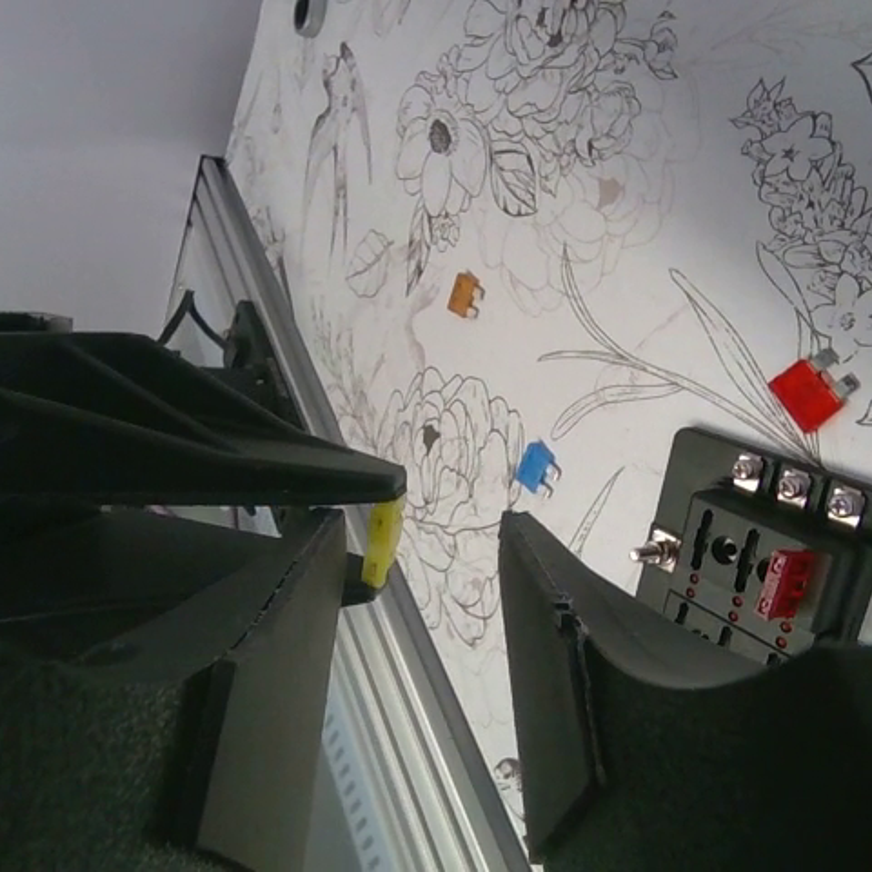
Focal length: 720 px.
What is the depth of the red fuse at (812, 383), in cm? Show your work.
Physical size ~ 1.8 cm
Edge pixels: (796, 361), (834, 412)
Apparent size = sqrt((834 - 796)**2 + (412 - 361)**2) = 64 px
Distance = focal length * physical size / apparent size = 720 * 1.8 / 64 = 20.2 cm
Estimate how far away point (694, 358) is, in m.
0.238
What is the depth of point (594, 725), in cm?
6.5
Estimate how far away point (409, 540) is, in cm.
39.1
